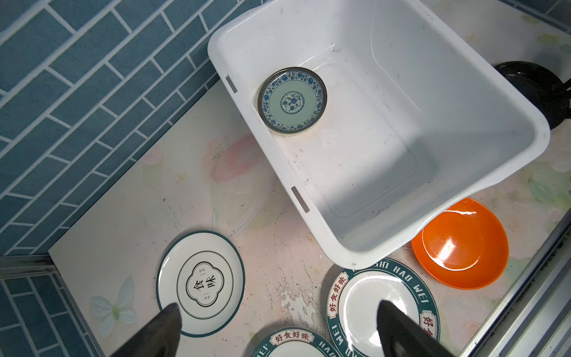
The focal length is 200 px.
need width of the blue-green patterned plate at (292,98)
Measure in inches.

I'd say 5.9 in.

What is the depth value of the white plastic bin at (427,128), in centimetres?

Looks like 38.1 cm.

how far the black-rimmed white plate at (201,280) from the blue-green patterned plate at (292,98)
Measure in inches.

I'd say 15.9 in.

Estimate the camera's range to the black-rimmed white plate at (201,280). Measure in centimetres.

About 39.9 cm.

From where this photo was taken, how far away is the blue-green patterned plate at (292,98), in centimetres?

Roughly 44.1 cm from the viewpoint.

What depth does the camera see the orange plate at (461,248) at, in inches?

Around 14.1 in.

